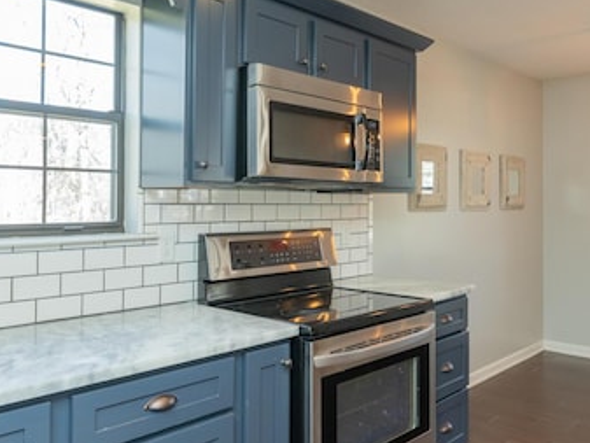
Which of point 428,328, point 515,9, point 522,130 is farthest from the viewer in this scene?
point 522,130

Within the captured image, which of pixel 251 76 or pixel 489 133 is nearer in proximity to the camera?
pixel 251 76

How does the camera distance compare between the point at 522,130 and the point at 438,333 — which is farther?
the point at 522,130

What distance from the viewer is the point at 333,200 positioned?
3284 mm

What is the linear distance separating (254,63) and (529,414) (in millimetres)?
2897

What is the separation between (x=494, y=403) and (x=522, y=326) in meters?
1.27

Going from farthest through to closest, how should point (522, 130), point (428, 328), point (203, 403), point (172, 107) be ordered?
point (522, 130) → point (428, 328) → point (172, 107) → point (203, 403)

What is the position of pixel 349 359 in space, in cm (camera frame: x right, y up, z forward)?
(20, -51, 226)

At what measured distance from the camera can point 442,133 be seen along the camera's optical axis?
4133mm

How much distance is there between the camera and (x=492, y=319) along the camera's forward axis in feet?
15.5

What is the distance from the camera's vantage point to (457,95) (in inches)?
169

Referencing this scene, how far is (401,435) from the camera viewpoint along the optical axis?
2.56 m

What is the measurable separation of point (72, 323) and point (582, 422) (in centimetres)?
310

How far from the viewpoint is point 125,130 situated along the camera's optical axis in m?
2.52

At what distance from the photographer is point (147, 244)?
2.45 meters

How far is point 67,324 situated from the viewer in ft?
7.02

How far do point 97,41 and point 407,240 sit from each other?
7.41 feet

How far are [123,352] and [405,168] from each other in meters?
1.92

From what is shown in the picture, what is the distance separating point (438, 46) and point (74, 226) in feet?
9.15

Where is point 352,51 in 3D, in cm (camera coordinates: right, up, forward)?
(28, 81, 283)

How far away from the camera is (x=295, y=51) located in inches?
101

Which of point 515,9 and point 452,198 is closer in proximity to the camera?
point 515,9

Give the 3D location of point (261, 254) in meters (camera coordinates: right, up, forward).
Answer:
(-0.15, -0.15, 2.76)
